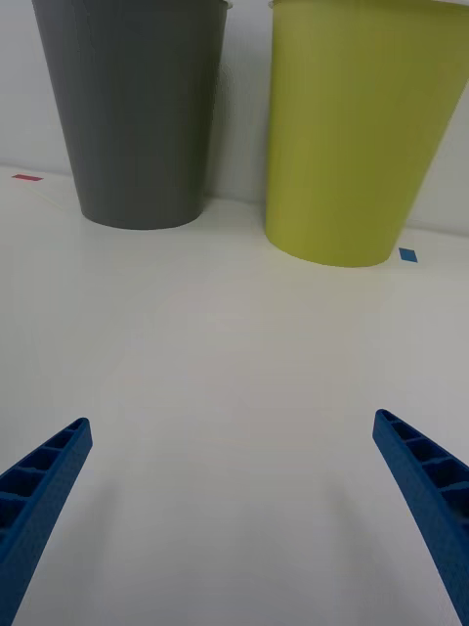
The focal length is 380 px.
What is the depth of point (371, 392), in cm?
25.8
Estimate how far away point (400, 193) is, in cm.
37.7
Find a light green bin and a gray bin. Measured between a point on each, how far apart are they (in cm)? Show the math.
Light green bin: at (358, 127), depth ≈ 33.4 cm
Gray bin: at (138, 108), depth ≈ 37.6 cm
Gap across the image ≈ 20.7 cm
Depth gap = 37.6 - 33.4 = 4.2 cm
Distance = √(gap across the image² + depth gap²) = √(20.7² + 4.2²) = 21.1 cm
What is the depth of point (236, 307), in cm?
33.1
